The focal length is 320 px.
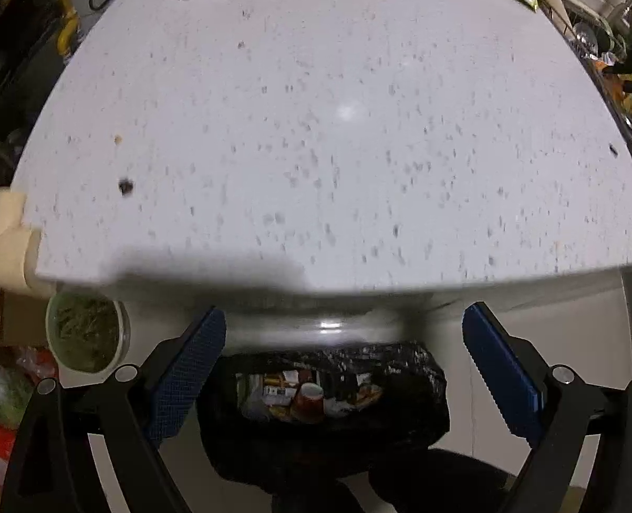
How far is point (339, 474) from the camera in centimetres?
49.4

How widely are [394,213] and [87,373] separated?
0.975 meters

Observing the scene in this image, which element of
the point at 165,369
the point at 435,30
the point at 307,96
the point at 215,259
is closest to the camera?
the point at 165,369

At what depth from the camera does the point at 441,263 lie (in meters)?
0.144

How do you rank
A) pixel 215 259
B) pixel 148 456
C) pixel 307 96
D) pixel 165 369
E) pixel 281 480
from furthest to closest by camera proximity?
1. pixel 281 480
2. pixel 307 96
3. pixel 215 259
4. pixel 165 369
5. pixel 148 456

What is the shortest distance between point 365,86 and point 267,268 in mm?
120

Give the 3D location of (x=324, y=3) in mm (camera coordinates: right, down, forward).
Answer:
(2, -194, 194)

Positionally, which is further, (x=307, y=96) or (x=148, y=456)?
(x=307, y=96)

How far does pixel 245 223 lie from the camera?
141 mm

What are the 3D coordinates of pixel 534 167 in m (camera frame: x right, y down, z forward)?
(0.139, -0.054, 0.167)

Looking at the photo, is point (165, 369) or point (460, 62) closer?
point (165, 369)

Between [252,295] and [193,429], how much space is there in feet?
2.761

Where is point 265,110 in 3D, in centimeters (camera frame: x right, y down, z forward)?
(-2.9, -7.7, 15.9)

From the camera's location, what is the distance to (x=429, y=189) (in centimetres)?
15.4

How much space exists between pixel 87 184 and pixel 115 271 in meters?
0.054

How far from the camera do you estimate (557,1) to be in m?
0.275

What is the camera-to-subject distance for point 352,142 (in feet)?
0.516

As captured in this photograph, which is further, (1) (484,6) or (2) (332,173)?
(1) (484,6)

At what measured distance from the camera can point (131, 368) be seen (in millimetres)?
77

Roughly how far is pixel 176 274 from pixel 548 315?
118.3cm

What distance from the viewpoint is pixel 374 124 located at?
0.162 metres

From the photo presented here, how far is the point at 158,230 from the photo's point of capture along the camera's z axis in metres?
0.136

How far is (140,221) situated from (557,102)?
1.031 ft
